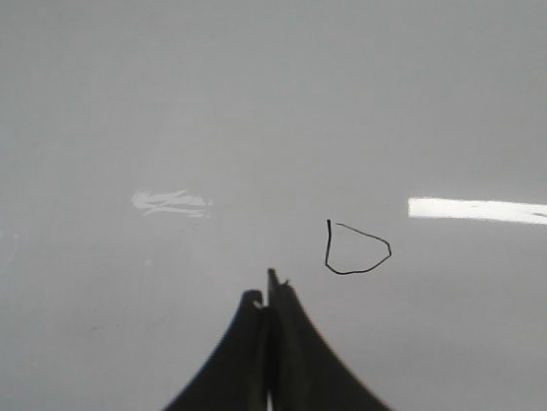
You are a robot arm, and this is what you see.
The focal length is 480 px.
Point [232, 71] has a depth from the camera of 18 inches.
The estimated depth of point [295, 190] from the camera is 16 inches.
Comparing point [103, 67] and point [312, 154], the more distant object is point [103, 67].
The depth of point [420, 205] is 15 inches.
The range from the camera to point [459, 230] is 15 inches.
